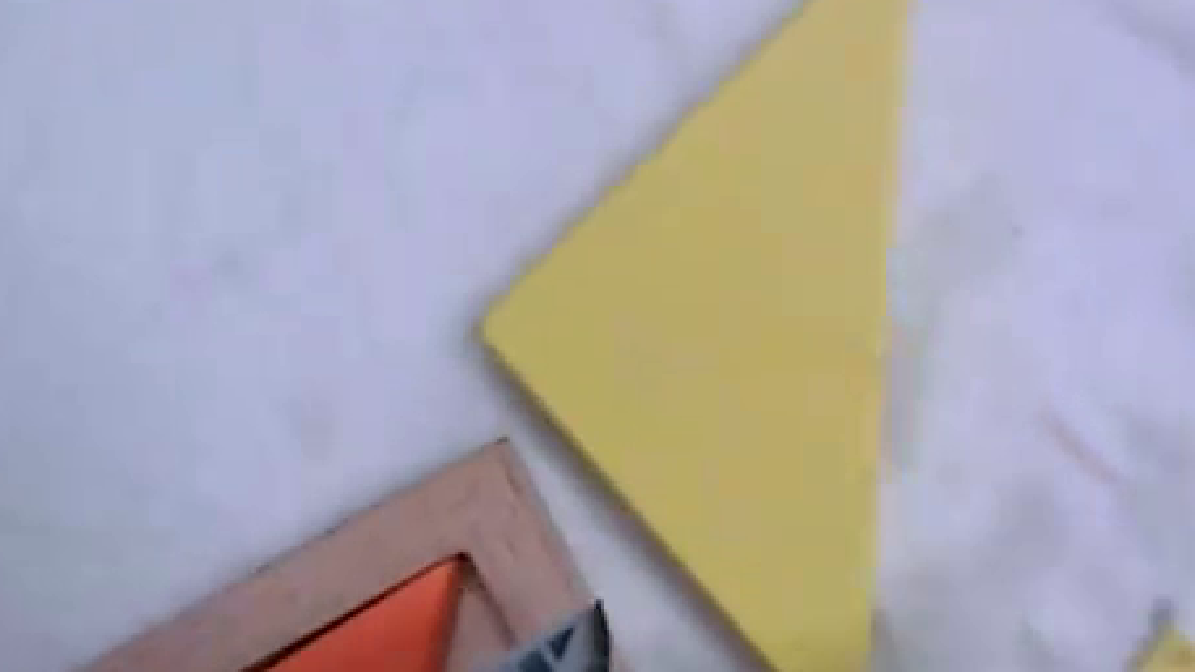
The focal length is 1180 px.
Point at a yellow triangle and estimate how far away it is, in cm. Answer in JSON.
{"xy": [696, 330], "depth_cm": 14.5}
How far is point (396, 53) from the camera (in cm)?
14.7
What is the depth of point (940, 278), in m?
0.145
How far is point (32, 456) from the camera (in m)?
0.155
